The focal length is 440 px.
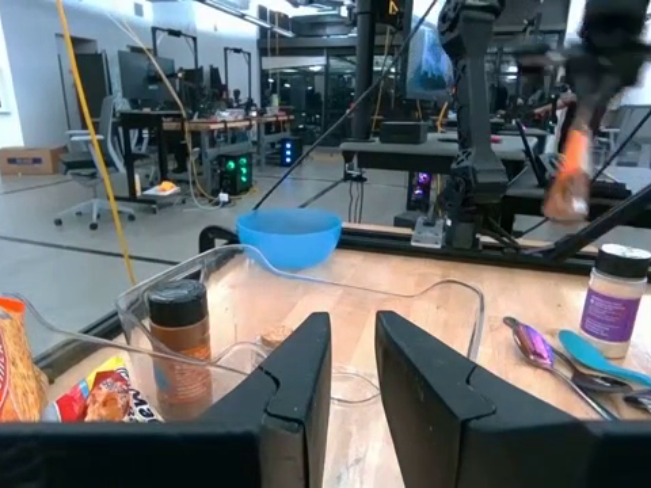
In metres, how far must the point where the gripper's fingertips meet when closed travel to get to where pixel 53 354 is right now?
0.412

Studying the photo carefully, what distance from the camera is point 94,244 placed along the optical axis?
3192mm

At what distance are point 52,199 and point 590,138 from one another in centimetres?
493.0

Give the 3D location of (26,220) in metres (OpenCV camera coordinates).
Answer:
(-2.600, -0.206, 3.691)

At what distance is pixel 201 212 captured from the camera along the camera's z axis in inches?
164.50

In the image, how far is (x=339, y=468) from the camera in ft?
1.028

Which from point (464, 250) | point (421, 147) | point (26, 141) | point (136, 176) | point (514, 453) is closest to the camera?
point (514, 453)

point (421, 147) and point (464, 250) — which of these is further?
point (421, 147)

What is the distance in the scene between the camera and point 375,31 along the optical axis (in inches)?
44.91

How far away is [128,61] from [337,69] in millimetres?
2313

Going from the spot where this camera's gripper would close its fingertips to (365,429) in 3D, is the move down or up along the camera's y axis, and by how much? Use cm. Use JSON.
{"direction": "down", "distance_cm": 12.9}

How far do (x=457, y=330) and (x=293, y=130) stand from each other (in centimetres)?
493.7

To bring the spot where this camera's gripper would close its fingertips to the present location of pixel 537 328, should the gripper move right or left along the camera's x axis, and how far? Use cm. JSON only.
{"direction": "right", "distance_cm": 24.3}

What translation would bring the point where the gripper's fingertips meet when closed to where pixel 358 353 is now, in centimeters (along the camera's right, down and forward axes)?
(2.8, 9.3, 34.8)

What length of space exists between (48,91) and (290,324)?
5.636 m

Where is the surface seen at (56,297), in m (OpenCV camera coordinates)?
(-1.496, 0.298, 2.364)

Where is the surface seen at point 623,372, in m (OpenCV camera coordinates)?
(0.282, 0.122, 0.423)

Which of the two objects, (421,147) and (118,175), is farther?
(118,175)

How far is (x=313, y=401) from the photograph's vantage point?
0.065m

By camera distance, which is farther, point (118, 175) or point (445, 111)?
point (118, 175)

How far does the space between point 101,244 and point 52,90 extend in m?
2.829

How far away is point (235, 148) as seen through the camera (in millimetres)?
4571

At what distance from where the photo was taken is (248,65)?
5130mm

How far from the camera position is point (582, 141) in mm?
495

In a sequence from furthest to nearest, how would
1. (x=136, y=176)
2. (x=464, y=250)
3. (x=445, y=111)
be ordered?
(x=136, y=176), (x=445, y=111), (x=464, y=250)

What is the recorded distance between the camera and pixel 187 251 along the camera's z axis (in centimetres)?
318.2

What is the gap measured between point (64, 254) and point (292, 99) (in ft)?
10.158
